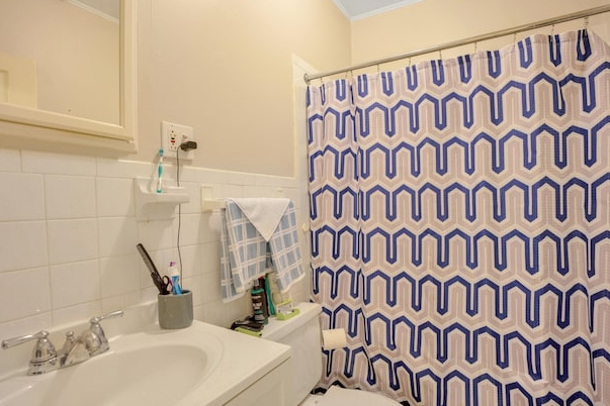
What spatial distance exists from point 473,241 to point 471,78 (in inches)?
28.0

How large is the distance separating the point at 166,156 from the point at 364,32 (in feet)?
6.21

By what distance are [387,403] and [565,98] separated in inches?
54.2

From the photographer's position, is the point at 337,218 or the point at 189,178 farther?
the point at 337,218

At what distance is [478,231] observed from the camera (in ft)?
4.32

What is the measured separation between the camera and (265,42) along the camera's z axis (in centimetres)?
137

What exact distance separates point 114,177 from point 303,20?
1.34m

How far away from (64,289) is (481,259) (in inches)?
56.6

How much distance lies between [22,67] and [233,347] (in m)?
0.77

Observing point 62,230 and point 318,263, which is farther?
point 318,263

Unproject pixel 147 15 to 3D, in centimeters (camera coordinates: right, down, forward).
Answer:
(-45, -54, 90)

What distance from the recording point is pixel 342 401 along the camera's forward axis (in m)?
1.26

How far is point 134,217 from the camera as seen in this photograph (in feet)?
2.83

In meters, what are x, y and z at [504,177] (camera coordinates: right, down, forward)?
(0.84, -0.11, 1.27)

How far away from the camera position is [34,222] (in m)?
0.69

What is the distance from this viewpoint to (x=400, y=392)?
144cm

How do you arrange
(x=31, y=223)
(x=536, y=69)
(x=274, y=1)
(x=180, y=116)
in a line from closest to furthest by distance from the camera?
(x=31, y=223), (x=180, y=116), (x=536, y=69), (x=274, y=1)

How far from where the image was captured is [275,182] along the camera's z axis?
1.41 metres

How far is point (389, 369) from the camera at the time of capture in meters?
1.47

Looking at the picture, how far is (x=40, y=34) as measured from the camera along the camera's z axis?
28.0 inches

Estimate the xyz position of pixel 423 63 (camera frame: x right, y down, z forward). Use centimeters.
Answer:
(54, -64, 139)

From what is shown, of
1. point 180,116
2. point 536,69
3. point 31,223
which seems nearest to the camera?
point 31,223
